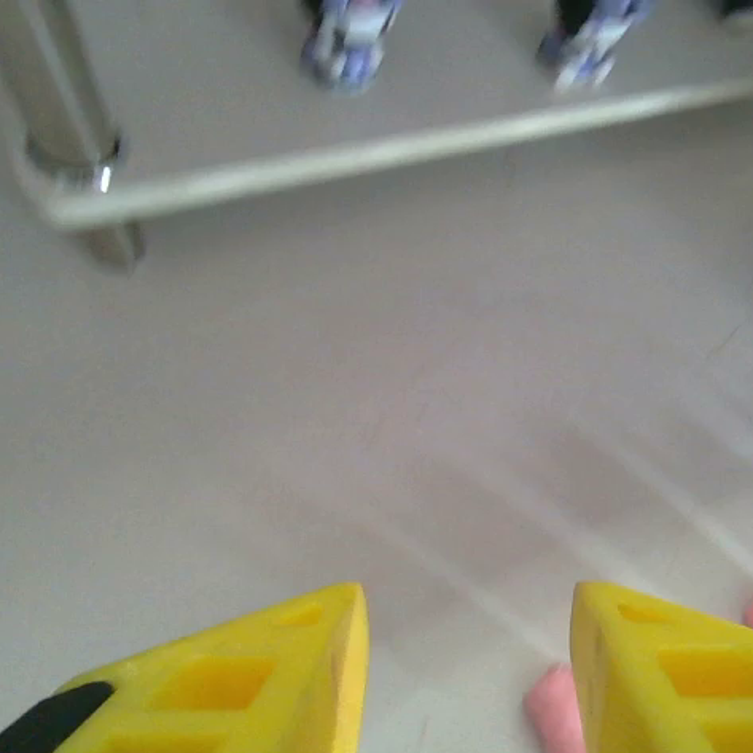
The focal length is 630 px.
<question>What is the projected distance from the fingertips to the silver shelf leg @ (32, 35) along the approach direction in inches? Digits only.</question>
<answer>4.5</answer>
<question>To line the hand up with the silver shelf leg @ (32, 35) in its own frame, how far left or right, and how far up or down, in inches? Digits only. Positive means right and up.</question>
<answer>-4.5, 3.3</answer>
